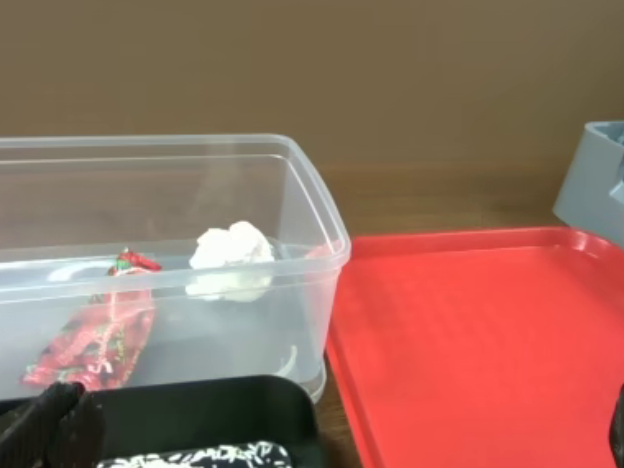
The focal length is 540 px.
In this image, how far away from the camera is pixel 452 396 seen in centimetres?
32.9

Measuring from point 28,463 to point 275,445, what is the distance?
0.23 m

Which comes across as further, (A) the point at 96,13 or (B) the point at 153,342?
(A) the point at 96,13

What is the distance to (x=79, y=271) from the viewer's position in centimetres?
41.5

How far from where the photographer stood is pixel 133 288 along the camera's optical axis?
0.818ft

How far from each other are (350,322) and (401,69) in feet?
1.11

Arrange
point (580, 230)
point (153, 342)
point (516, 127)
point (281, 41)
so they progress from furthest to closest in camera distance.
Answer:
point (516, 127) → point (281, 41) → point (580, 230) → point (153, 342)

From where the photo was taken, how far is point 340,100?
60.5 centimetres

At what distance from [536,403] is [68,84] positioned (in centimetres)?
50.3

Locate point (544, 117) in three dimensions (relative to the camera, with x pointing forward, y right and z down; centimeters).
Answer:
(67.3, 30.6, -15.4)

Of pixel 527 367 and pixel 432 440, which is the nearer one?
pixel 432 440

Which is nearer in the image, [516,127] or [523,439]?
[523,439]

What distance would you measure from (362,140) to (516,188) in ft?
0.63

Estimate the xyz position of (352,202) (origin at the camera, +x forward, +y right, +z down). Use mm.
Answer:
(559, 43, -33)

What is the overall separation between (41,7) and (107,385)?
38.7 centimetres

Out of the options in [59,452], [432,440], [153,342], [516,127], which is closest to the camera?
[59,452]

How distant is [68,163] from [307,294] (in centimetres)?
22.1

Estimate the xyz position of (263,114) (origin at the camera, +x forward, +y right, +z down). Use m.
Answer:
(0.593, -0.052, -0.133)

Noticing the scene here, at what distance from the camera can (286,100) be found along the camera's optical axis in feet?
1.94

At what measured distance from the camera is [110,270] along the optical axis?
1.316 feet

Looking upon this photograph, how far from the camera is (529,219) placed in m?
0.55

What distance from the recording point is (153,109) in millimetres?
566

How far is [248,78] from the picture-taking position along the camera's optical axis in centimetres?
57.1
